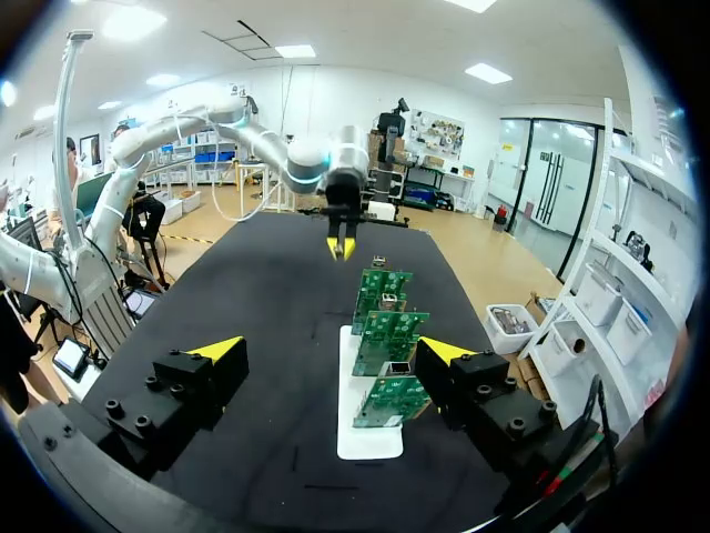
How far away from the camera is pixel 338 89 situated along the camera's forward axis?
11.083 feet

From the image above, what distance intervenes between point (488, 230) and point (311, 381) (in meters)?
3.99

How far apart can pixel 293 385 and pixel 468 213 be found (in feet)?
15.34

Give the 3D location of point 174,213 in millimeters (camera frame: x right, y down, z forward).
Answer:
(-2185, -596, 2510)

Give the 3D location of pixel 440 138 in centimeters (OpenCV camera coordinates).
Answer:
(187.2, -223.5, 365.1)

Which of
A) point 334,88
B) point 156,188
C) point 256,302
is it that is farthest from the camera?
point 156,188

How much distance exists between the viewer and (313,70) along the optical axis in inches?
126.34

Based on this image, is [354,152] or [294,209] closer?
[354,152]

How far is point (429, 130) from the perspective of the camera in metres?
3.61

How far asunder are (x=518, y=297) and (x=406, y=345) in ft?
7.35

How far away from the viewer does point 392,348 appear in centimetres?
25.1

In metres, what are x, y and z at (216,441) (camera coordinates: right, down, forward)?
(-0.146, 0.218, 0.186)

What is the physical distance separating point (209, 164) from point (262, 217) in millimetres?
4147

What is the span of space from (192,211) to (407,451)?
3499 mm

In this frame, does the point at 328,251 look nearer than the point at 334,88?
Yes

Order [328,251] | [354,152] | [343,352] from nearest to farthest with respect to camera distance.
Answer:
[343,352], [354,152], [328,251]

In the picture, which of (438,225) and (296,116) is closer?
(438,225)

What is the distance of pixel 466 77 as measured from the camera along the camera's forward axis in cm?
258.4

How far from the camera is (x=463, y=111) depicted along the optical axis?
332.1 cm

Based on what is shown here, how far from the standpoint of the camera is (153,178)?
391.7 centimetres

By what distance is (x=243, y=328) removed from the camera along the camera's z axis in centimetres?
36.1

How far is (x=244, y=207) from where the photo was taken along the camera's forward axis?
289.9cm

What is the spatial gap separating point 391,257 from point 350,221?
0.702 ft
